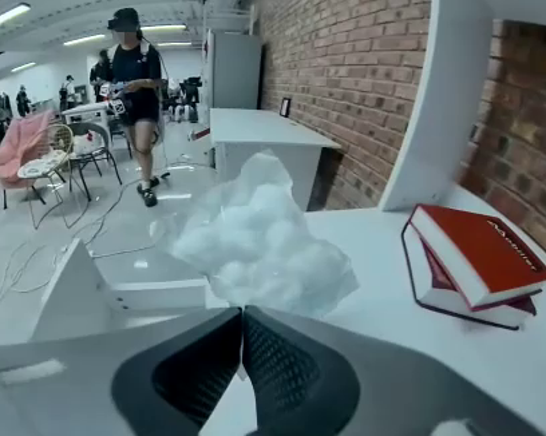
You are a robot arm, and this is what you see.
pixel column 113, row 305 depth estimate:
31 cm
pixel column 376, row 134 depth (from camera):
75 cm
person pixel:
column 134, row 70
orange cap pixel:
Not found
